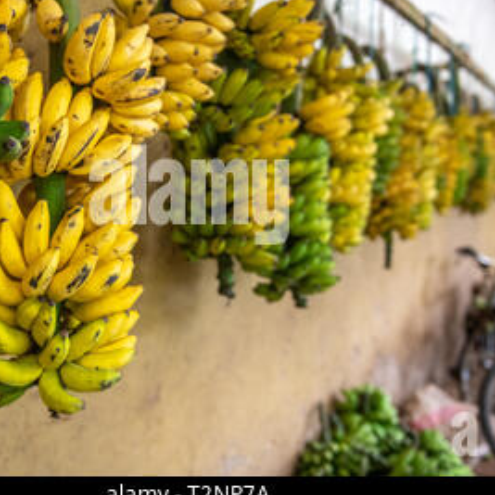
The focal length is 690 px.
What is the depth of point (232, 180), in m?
1.83
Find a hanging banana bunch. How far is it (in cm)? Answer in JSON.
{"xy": [182, 30], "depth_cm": 157.6}
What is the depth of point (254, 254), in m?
1.94
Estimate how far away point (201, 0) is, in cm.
162.6
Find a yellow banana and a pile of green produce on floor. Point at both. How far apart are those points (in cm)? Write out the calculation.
Yellow banana: at (108, 304), depth ≈ 131.7 cm
Pile of green produce on floor: at (375, 444), depth ≈ 333.1 cm
Gap in the image plane ≈ 140.0 cm
Depth gap = 333.1 − 131.7 = 201.4 cm
Distance = √(gap in the image plane² + depth gap²) = √(140.0² + 201.4²) = 245.3 cm
